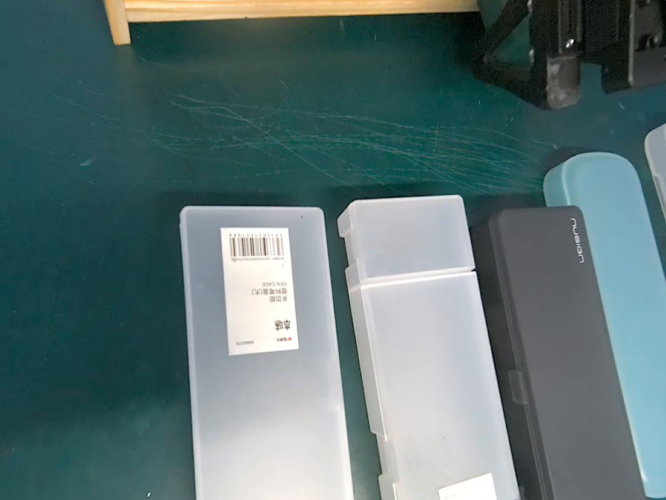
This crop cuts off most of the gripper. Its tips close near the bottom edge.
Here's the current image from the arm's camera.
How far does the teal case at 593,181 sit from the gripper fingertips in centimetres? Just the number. 28.1
